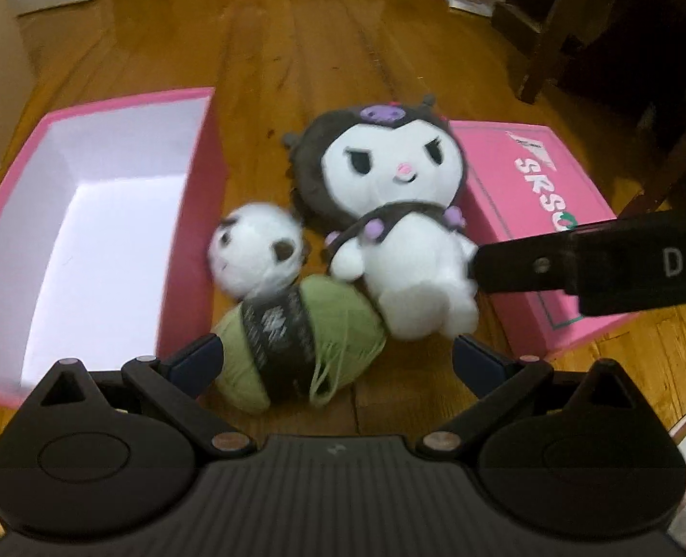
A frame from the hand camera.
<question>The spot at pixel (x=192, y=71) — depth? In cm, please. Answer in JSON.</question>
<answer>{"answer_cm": 48.3}</answer>
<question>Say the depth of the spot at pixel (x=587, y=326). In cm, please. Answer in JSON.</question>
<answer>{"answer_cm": 26.1}</answer>
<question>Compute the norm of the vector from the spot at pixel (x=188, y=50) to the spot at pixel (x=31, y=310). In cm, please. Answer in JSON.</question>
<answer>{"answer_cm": 52.9}</answer>
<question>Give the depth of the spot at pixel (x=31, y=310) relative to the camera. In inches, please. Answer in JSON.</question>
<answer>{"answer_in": 10.2}</answer>
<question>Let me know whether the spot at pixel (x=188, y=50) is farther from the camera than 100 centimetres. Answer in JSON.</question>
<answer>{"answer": false}</answer>
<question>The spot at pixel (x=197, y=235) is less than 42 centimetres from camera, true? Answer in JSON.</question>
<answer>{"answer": true}</answer>
